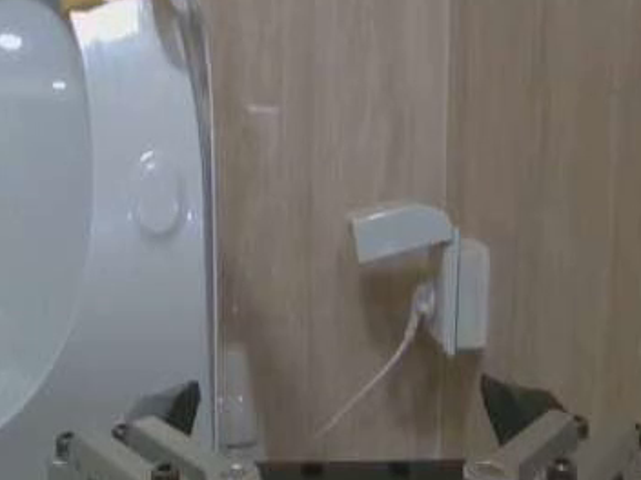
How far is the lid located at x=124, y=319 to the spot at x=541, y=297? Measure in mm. around 383 millimeters
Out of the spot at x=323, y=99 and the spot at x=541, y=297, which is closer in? the spot at x=541, y=297
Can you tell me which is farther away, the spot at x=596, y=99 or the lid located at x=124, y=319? the spot at x=596, y=99
